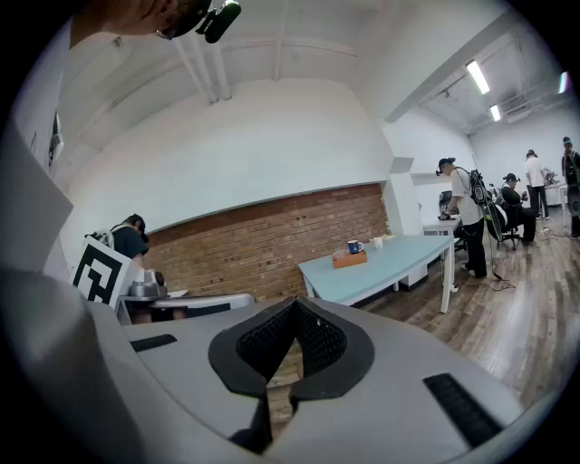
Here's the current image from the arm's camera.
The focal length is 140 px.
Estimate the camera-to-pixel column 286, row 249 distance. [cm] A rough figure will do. Roughly 133 cm
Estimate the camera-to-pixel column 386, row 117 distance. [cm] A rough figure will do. Roughly 112 cm
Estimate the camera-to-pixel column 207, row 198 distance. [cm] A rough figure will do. Roughly 109 cm
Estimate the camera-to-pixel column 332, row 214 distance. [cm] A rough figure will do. Roughly 141 cm
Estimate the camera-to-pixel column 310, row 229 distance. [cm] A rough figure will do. Roughly 137 cm
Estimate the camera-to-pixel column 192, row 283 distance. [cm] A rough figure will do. Roughly 117 cm
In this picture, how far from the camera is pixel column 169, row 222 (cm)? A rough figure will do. Roughly 102 cm
